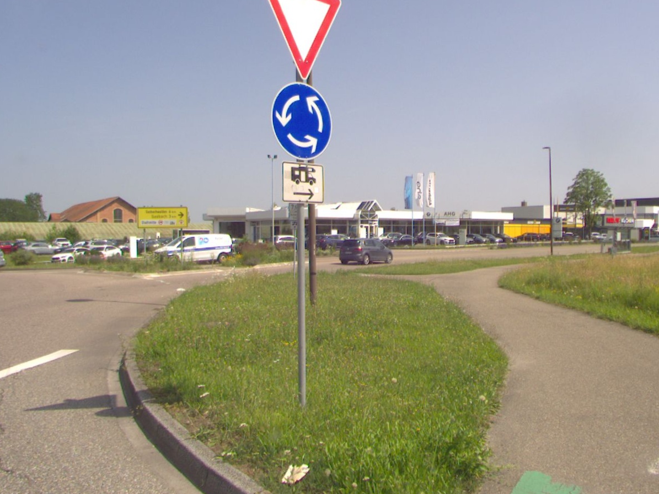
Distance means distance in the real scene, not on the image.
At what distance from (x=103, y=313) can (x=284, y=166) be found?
27.2 ft

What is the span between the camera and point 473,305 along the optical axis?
12.5 metres

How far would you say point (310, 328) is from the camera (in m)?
8.36

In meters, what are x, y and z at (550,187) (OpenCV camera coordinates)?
(16.92, -4.38, 40.61)

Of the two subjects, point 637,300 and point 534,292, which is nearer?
point 637,300

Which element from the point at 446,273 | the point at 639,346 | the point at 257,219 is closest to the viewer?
the point at 639,346

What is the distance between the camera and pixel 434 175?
58.6 metres

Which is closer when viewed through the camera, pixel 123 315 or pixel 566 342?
pixel 566 342

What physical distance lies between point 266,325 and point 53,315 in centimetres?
498

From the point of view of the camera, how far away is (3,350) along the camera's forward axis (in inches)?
296

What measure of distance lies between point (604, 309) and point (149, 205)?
860 inches

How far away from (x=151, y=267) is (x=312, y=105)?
21734 millimetres

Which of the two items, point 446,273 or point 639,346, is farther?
point 446,273

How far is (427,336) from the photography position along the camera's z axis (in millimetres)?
8131

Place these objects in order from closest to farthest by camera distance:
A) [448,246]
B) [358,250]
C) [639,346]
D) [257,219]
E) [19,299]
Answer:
1. [639,346]
2. [19,299]
3. [358,250]
4. [448,246]
5. [257,219]

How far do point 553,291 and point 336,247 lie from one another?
31343mm

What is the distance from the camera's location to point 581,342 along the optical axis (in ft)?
26.2

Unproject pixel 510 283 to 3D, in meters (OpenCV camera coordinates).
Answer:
(5.87, 1.11, 17.24)

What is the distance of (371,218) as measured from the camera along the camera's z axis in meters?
74.1

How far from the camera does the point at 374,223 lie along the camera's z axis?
245 feet

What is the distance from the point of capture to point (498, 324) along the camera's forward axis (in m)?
9.70

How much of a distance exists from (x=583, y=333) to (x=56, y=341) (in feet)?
26.8

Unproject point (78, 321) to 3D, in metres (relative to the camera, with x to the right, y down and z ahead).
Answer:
(-4.57, 1.29, 10.11)
